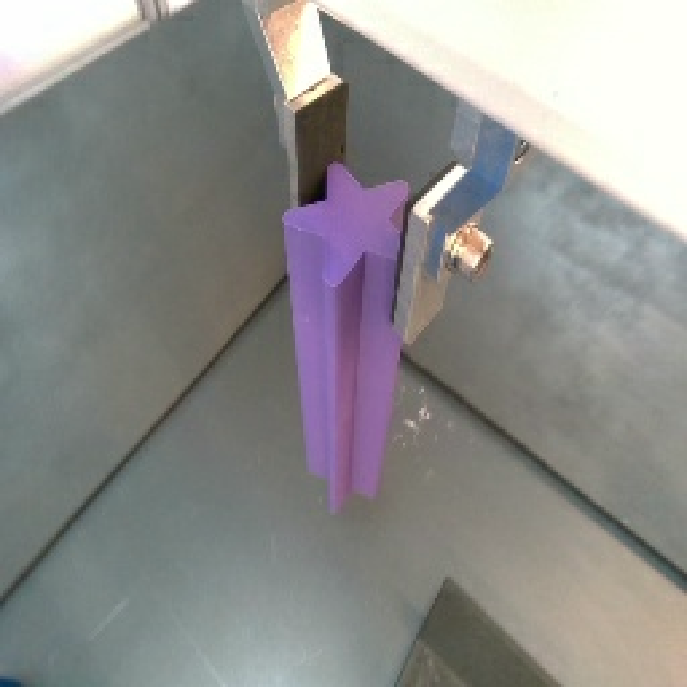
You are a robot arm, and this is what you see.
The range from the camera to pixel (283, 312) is 17in.
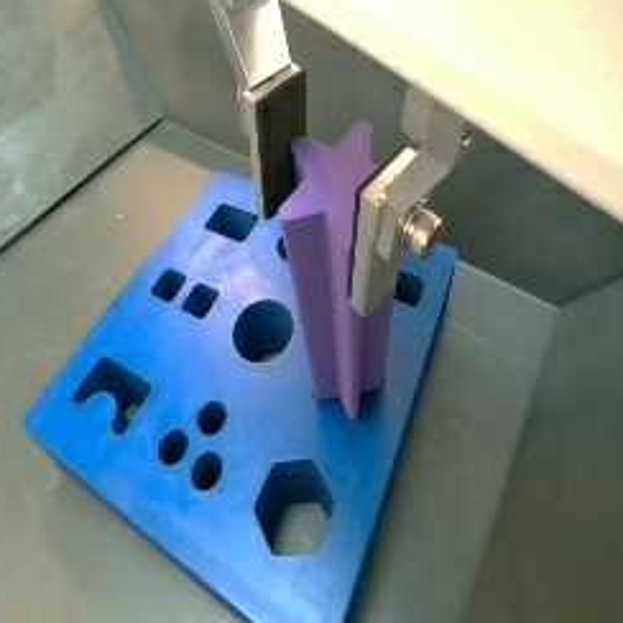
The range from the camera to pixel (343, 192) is 5in.
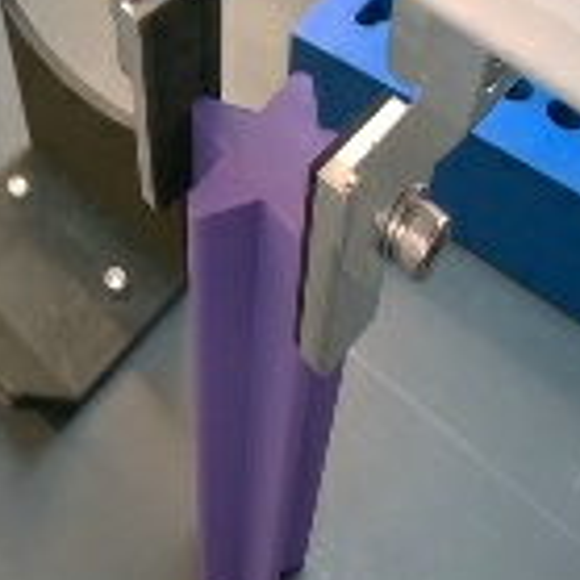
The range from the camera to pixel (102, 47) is 16in.
